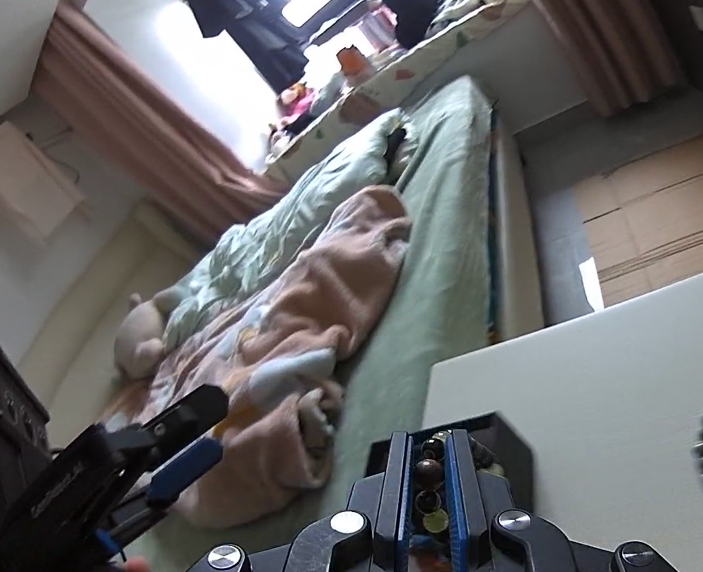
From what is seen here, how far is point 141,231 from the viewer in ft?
7.626

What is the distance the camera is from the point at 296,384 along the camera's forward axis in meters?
0.451

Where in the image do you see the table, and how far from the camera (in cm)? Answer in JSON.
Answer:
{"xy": [680, 337], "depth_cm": 20.7}

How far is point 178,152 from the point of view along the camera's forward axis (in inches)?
76.54

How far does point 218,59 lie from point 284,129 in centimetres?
74.5

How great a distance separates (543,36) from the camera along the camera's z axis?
1.245m

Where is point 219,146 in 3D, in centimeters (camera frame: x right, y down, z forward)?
(-72.5, -75.6, 200.0)

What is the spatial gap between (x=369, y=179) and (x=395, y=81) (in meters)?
1.007

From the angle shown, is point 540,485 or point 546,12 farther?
point 546,12

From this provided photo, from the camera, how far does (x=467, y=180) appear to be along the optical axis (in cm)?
75.2

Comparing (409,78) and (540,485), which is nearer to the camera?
(540,485)

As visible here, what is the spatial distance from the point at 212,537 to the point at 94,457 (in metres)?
0.448

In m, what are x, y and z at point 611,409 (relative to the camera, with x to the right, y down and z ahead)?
(0.170, 0.079, 0.216)

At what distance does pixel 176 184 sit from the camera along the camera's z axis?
83.05 inches

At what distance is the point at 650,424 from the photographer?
7.37 inches

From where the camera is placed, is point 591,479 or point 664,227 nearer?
point 591,479

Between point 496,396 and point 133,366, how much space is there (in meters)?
1.522

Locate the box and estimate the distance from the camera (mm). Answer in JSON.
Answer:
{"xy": [511, 448], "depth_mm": 214}

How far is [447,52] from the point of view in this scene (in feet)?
4.693
